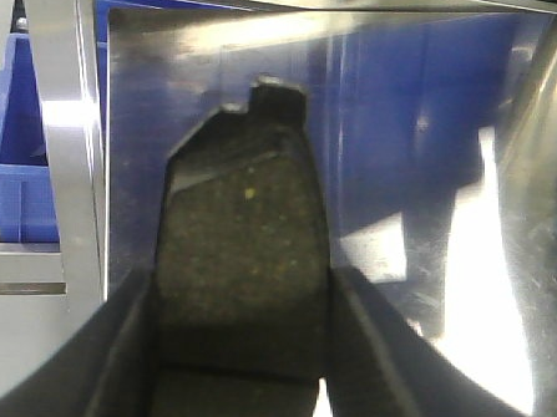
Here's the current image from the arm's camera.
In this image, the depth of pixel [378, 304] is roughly 10.4 cm.
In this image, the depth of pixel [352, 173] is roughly 47.4 cm.
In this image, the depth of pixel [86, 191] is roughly 73.0 cm.
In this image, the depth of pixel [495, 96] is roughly 58.4 cm.
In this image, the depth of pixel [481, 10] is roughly 70.4 cm.
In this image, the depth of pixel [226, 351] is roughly 11.2 cm.
